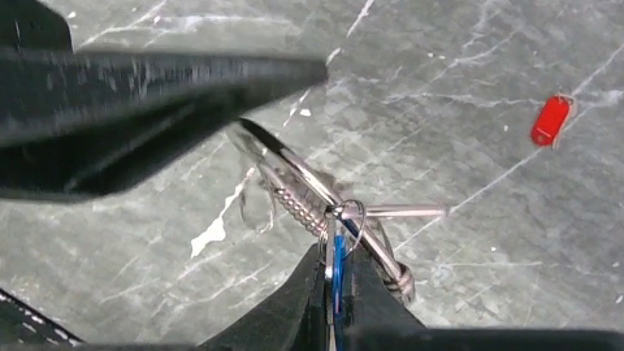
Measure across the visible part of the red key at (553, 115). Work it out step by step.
Physical size: about 5.2 cm
Opposite edges: (538, 146), (564, 95)
Size in the image = sqrt((564 - 538)^2 + (146 - 95)^2) = 57 px
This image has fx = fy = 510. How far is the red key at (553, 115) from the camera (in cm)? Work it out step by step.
Depth = focal length * physical size / size in the image = 510 * 5.2 / 57 = 46.5 cm
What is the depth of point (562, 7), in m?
0.468
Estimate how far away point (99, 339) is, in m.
0.408
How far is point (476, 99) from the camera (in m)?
0.454
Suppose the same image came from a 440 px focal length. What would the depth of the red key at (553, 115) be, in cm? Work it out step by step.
Depth = focal length * physical size / size in the image = 440 * 5.2 / 57 = 40.1 cm
